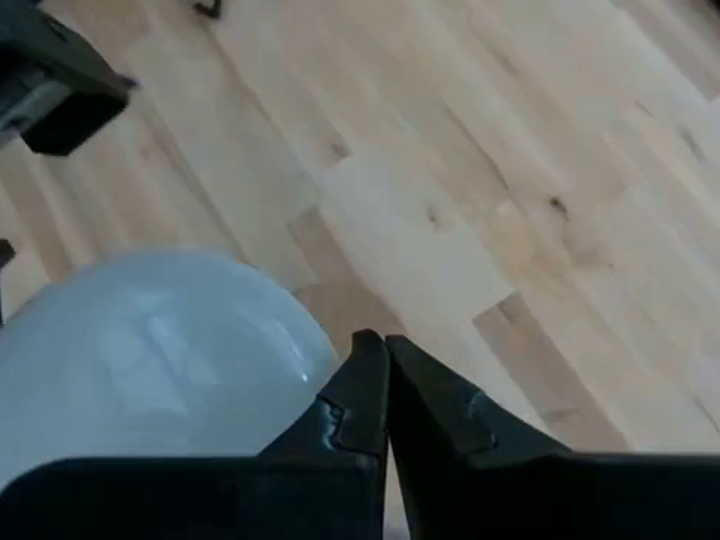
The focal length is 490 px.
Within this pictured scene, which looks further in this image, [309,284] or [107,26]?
[107,26]

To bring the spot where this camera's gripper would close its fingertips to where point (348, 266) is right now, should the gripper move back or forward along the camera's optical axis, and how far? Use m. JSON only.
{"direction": "forward", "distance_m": 0.311}

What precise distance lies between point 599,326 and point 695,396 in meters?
0.084

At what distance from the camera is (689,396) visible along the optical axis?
14.72 inches

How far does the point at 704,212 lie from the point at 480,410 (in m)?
0.413

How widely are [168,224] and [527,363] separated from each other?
33.7 centimetres

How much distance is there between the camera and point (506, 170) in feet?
1.357

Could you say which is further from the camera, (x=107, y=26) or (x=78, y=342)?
(x=107, y=26)

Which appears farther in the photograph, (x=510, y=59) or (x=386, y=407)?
(x=510, y=59)

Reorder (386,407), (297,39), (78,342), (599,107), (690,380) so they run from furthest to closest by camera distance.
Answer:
(297,39) → (599,107) → (690,380) → (78,342) → (386,407)

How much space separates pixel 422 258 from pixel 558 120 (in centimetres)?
16.3

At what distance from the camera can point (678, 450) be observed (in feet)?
1.213

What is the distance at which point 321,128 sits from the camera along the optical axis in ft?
1.440

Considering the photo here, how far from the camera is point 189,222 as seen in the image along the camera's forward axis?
0.444 metres

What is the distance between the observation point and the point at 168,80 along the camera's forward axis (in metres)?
0.465

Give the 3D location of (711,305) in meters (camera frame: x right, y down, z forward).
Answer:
(0.270, 0.027, 0.380)

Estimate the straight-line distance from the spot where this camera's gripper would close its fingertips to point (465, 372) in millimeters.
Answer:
305

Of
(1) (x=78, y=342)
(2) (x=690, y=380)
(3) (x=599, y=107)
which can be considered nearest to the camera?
(1) (x=78, y=342)

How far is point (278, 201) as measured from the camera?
17.14 inches

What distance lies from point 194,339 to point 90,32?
1.683ft

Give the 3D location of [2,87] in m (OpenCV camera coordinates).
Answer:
(-0.076, -0.039, 0.100)

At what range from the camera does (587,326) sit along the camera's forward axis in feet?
1.280

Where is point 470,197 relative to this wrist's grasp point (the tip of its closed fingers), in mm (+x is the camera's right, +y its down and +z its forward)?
(86, -80, 305)

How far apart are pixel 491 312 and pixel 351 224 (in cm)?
13.8

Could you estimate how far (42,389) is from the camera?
0.106m

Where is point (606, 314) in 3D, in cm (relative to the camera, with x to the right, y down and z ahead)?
(19.5, 3.5, 38.9)

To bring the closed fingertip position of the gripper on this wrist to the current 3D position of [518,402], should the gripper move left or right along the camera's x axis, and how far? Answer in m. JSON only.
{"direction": "right", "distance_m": 0.119}
